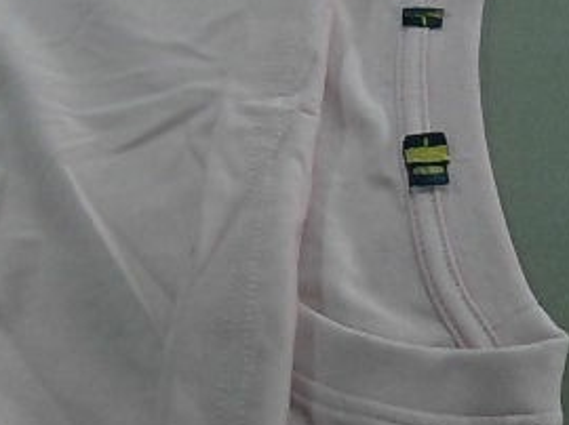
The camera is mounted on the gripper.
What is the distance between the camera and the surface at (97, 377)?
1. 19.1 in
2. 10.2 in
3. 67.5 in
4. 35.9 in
2
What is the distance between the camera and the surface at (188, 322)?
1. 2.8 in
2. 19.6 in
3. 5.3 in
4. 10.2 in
4
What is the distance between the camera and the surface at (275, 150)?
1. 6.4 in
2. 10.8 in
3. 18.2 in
2
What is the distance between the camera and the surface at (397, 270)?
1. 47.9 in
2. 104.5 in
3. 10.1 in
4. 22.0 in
3
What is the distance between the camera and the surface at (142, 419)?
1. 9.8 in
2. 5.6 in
1
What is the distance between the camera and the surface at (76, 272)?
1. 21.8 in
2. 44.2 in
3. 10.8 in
3
